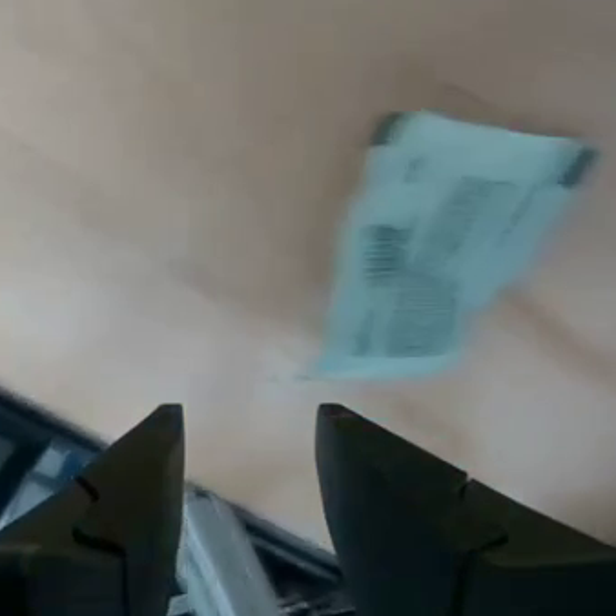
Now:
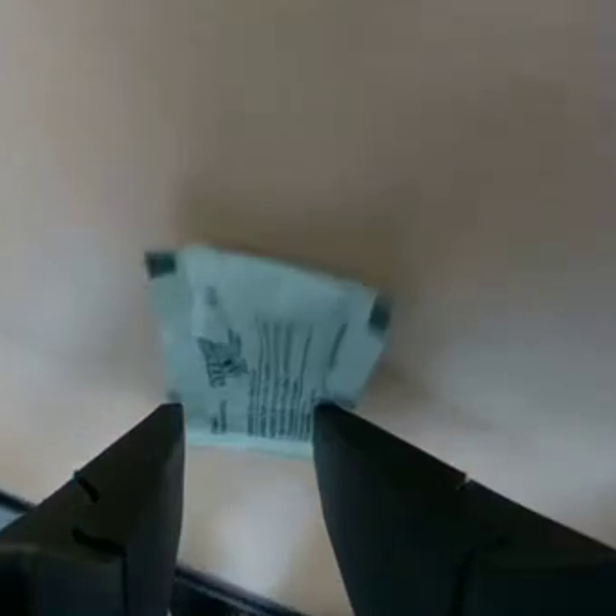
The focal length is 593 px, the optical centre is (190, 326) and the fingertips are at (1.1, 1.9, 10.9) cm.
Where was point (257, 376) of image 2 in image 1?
[414, 275]
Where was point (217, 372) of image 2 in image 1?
[378, 270]
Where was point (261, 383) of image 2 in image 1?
[414, 287]
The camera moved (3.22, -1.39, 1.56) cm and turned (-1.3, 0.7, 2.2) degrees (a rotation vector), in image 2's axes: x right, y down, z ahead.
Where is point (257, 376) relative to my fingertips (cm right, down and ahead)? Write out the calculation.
Match in image 1: (414, 275)
Lens distortion: small
Without the rotation = (414, 275) rotated by (1.3, -0.7, -2.2) degrees = (404, 253)
Disparity in x = 404 - 257 = 147 px
Pixels from centre = 404 - 190 = 214 px
Depth = (focal length * move right - pixels from centre * move ahead) / disparity = (593 * 3.22 - 214 * 1.56) / 147 = (1909.46 - 333.84) / 147 = 1575.62 / 147 = 10.7 cm
Right of the camera = (x - centre x) * depth / focal length = (257 - 190) * 10.7 / 593 = 1.2 cm
Down from the camera = (y - centre y) * depth / focal length = (376 - 326) * 10.7 / 593 = 0.9 cm
From the fingertips = (right, down, depth) - fingertips = (1.2, 0.9, 10.7) - (1.1, 1.9, 10.9) = (0.1, -1.0, -0.2) cm
Would closing now pinch that exact spot? yes
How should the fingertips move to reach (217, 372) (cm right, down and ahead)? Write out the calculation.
Match in image 1: (378, 270)
Lens distortion: small
Without the rotation = (378, 270) rotated by (1.3, -0.7, -2.2) degrees = (368, 250)
Disparity in x = 368 - 217 = 151 px
Pixels from centre = 368 - 190 = 178 px
Depth = (focal length * move right - pixels from centre * move ahead) / disparity = (593 * 3.22 - 178 * 1.56) / 151 = (1909.46 - 277.68) / 151 = 1631.78 / 151 = 10.8 cm
Right of the camera = (x - centre x) * depth / focal length = (217 - 190) * 10.8 / 593 = 0.5 cm
Down from the camera = (y - centre y) * depth / focal length = (372 - 326) * 10.8 / 593 = 0.8 cm
From the fingertips = (right, down, depth) - fingertips = (0.5, 0.8, 10.8) - (1.1, 1.9, 10.9) = (-0.6, -1.1, -0.1) cm
Would closing now pinch that exact spot? yes
